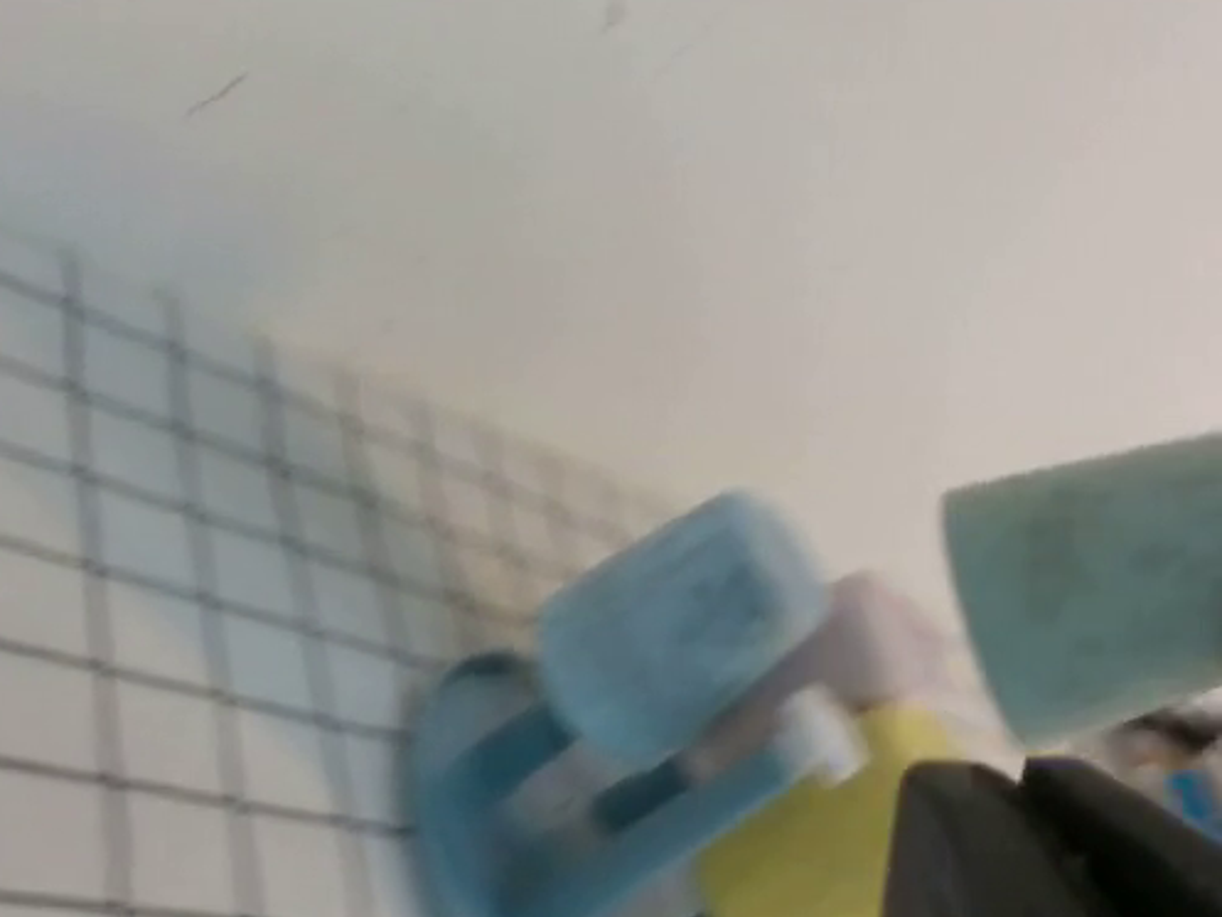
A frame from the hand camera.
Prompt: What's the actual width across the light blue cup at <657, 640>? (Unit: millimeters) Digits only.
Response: 65

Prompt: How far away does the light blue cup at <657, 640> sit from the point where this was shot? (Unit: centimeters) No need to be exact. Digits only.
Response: 52

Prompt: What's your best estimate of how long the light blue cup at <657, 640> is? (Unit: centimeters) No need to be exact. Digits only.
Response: 11

